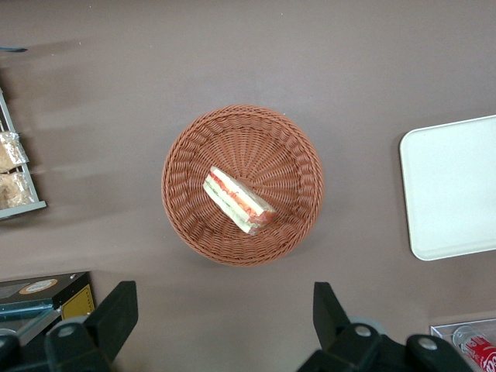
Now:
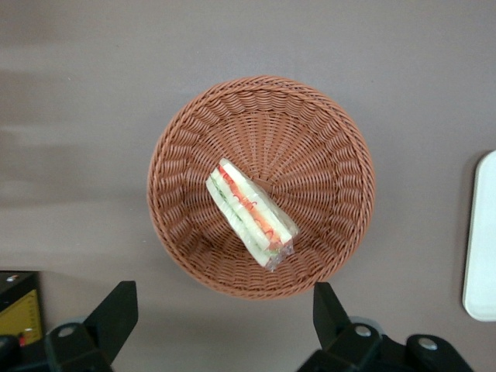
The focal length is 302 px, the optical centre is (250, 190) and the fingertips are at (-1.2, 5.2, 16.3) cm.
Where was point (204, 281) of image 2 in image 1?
[211, 257]
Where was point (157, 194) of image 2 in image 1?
[169, 198]
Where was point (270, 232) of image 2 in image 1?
[248, 209]
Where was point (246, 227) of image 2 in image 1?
[233, 209]
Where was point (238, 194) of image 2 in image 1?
[225, 189]
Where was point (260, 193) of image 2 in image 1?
[241, 185]
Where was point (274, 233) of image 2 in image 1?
[252, 210]
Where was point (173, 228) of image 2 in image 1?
[184, 221]
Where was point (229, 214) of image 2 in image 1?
[221, 203]
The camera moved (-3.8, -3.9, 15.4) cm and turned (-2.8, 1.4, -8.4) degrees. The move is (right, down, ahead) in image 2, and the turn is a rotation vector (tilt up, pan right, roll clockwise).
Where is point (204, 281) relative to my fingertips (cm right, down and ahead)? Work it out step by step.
Match in image 1: (211, 257)
Lens distortion: small
With the camera's turn undone = (211, 257) rotated by (2.8, -1.4, 8.4) degrees = (196, 235)
Shift in y = 235 - 281 = -46 px
Pixels from centre = 235 - 190 = 45 px
Depth = (focal length · move down - pixels from centre · move ahead) / shift = (302 · (-3.9) - 45 · 15.4) / (-46) = (-1177.8 - 693) / (-46) = -1870.8 / (-46) = 40.7 cm
Right of the camera = (x - centre x) · depth / focal length = (204 - 250) · 40.7 / 302 = -6.2 cm
Down from the camera = (y - centre y) · depth / focal length = (281 - 190) · 40.7 / 302 = 12.3 cm
From the fingertips = (right, down, depth) - fingertips = (-6.2, 12.3, 40.7) - (-1.2, 5.2, 16.3) = (-5.0, 7.1, 24.4) cm
Is that point where the fingertips would close? no
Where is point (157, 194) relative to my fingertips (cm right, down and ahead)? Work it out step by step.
Match in image 1: (169, 198)
Lens distortion: small
With the camera's turn undone = (169, 198) rotated by (2.8, -1.4, 8.4) degrees = (162, 171)
Shift in y = 171 - 194 = -23 px
Pixels from centre = 171 - 190 = -19 px
Depth = (focal length · move down - pixels from centre · move ahead) / shift = (302 · (-3.9) - (-19) · 15.4) / (-23) = (-1177.8 - (-292.6)) / (-23) = -885.2 / (-23) = 38.5 cm
Right of the camera = (x - centre x) · depth / focal length = (157 - 250) · 38.5 / 302 = -11.9 cm
Down from the camera = (y - centre y) · depth / focal length = (194 - 190) · 38.5 / 302 = 0.5 cm
From the fingertips = (right, down, depth) - fingertips = (-11.9, 0.5, 38.5) - (-1.2, 5.2, 16.3) = (-10.7, -4.7, 22.2) cm
Is that point where the fingertips would close? no
